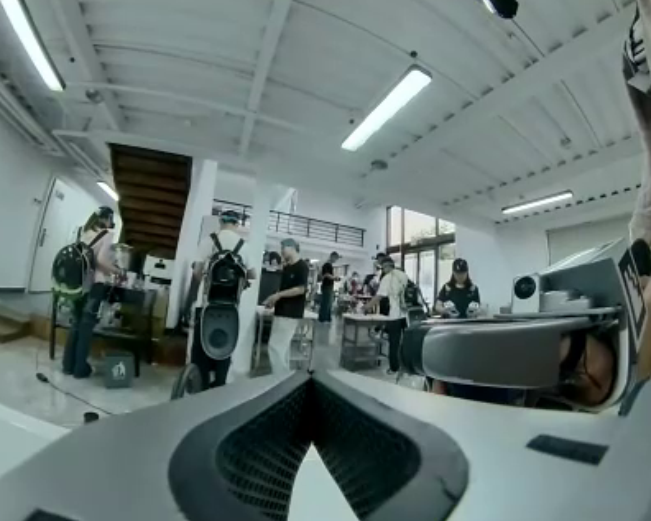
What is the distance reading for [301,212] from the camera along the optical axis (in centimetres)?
502.3

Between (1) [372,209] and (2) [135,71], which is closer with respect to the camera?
(2) [135,71]

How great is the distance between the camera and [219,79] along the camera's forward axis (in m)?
1.894

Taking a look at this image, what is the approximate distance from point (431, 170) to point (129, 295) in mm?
4060

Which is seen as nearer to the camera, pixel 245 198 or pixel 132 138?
pixel 132 138

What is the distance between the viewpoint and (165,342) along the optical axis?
2495 mm

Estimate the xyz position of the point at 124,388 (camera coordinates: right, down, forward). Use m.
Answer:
(-1.706, 1.138, 1.653)

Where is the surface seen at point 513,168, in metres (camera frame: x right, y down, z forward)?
(2.701, -1.268, 2.929)

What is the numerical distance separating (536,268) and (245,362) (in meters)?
5.711

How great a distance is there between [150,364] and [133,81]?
3063mm

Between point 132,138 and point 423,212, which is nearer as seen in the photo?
point 132,138

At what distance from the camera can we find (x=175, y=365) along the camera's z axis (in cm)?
249.9

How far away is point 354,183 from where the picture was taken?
3748 millimetres

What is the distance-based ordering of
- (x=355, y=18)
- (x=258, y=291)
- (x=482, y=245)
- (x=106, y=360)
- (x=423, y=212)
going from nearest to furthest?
(x=355, y=18) < (x=106, y=360) < (x=258, y=291) < (x=423, y=212) < (x=482, y=245)

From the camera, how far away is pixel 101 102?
159.6 cm

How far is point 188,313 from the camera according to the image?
2.968 metres

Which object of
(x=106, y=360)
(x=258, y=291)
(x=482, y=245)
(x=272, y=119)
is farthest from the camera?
(x=482, y=245)

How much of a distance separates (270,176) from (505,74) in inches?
112.52

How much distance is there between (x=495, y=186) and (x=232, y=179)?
15.829 ft

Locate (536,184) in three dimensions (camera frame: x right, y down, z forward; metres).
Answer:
(3.244, -1.098, 3.048)

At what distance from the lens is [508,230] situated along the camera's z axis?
16.167 feet

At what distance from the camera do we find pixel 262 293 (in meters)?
3.170

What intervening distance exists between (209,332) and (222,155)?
7.415 ft
